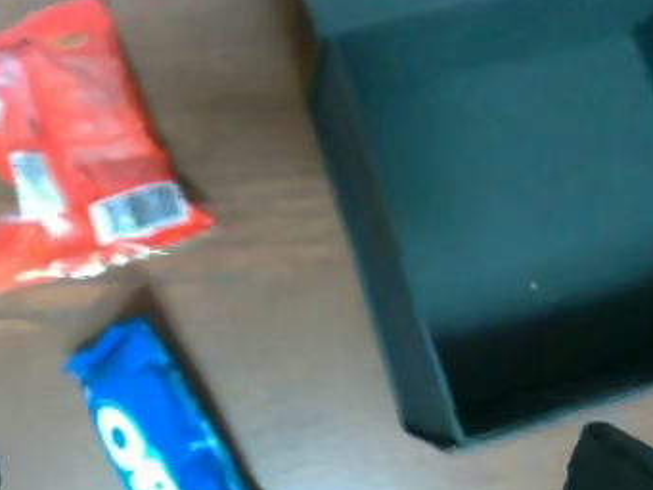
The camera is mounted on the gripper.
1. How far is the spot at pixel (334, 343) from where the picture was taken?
About 325 mm.
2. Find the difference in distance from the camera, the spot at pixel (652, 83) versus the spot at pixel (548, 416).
About 124 mm.
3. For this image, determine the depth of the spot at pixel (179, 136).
About 334 mm.
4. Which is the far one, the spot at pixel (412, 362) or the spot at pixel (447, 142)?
The spot at pixel (447, 142).
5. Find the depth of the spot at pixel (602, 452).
About 89 mm.
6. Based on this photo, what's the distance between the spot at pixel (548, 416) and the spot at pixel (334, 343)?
About 115 mm.
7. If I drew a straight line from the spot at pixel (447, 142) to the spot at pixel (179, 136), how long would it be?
About 147 mm.
